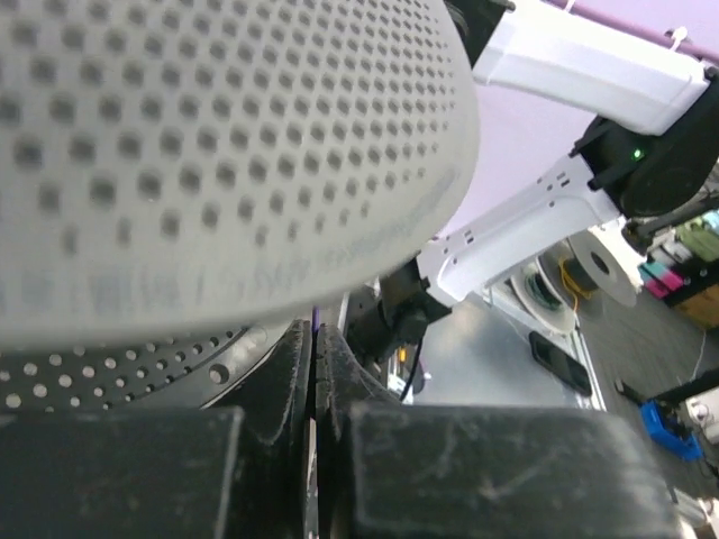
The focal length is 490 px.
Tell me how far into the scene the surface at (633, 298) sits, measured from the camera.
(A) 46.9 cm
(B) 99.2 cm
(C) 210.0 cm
B
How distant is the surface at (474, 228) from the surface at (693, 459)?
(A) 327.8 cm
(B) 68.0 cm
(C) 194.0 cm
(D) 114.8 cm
A
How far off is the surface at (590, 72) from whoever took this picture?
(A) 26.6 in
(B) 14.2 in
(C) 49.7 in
B
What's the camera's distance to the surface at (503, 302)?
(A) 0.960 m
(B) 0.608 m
A
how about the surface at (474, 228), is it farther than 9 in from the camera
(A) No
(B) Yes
B
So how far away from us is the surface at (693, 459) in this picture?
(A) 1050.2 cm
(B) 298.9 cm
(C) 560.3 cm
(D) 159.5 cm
B
